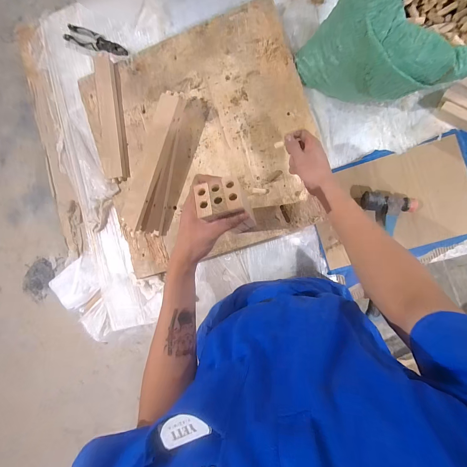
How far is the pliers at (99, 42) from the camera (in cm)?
74.2
